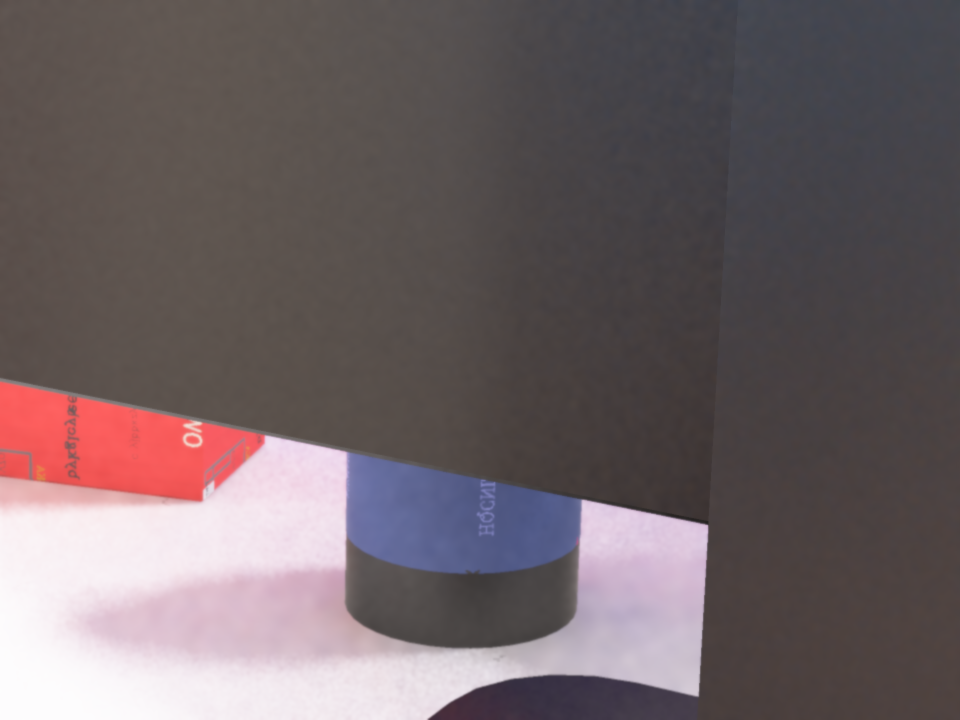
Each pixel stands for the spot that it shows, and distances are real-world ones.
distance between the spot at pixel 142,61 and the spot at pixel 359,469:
0.15 meters
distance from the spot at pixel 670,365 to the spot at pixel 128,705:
0.17 meters
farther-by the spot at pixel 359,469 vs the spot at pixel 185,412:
0.12 meters
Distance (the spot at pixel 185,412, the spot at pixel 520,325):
0.06 meters
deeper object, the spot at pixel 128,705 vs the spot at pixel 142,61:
The spot at pixel 128,705
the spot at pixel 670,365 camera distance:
0.38 meters
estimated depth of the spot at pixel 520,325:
0.38 meters
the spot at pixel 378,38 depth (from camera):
0.38 meters
